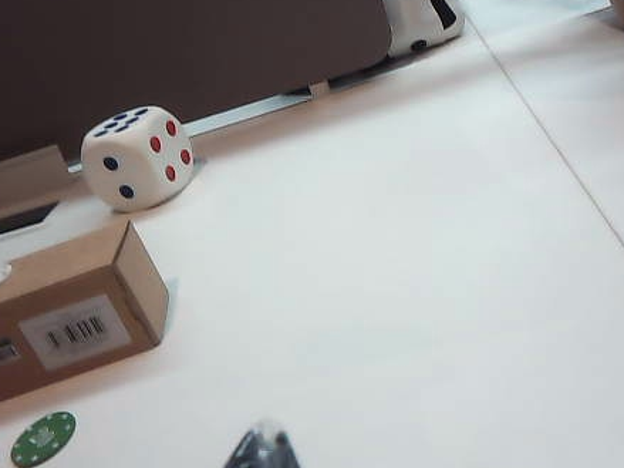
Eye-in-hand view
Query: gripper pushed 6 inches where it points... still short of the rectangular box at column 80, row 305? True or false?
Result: True.
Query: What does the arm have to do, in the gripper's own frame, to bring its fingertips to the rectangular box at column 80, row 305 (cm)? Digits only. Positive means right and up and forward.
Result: -15.1, -19.8, 24.2
